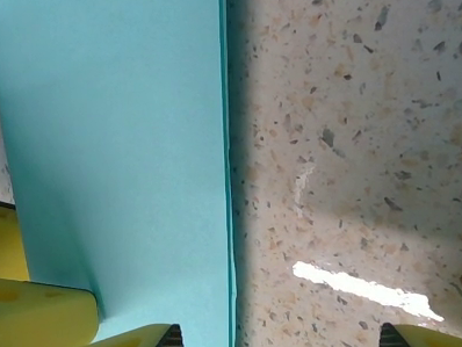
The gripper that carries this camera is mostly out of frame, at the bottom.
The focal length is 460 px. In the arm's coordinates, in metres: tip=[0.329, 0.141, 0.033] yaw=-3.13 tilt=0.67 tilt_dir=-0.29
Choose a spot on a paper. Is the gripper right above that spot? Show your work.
Paper: at (106, 33)
Going straight down, the gripper lands at: (345, 291)
Gap right in the image ≈ -0.067 m
Gap up in the image ≈ 0.064 m
Image right, in the arm's axes = (cos(yaw), sin(yaw)) = (cos(-3.13), sin(-3.13)) = (-1.000, -0.012)
Image up, in the arm's axes = (-sin(yaw), cos(yaw)) = (0.012, -1.000)
Move = gap right · image right + gap up · image up = -0.067 · (-1.000, -0.012) + 0.064 · (0.012, -1.000) = (0.068, -0.063) m
New position = tip + move = (0.329, 0.141) + (0.068, -0.063) = (0.397, 0.078) m
Length of the move = √(0.068² + (-0.063)²) = 0.093 m
Lined up (within 0.02 m)? 0.093 ≥ 0.02, so no
